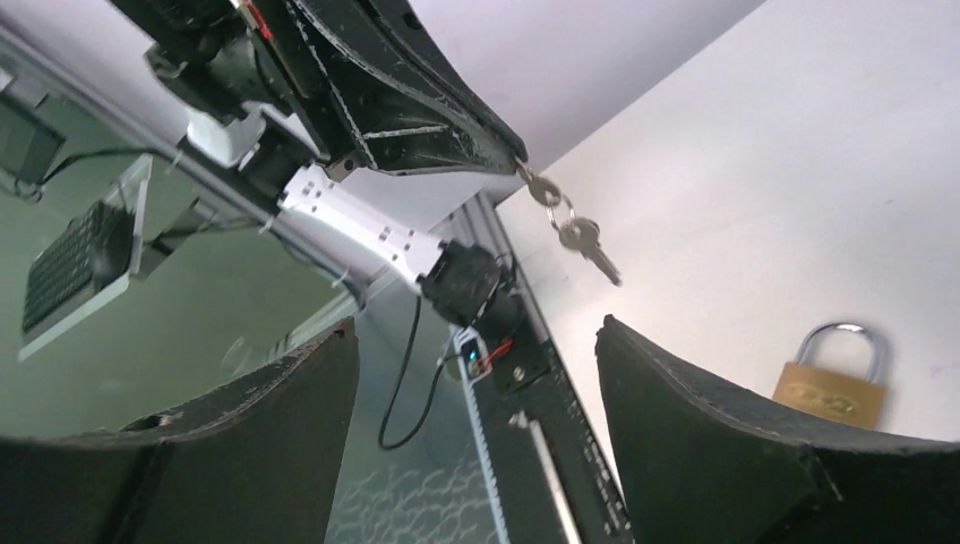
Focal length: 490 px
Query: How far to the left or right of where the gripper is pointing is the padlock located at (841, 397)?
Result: Right 27.4 centimeters
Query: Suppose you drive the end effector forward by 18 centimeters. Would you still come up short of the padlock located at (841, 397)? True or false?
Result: False
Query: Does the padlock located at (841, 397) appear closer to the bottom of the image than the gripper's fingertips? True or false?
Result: True
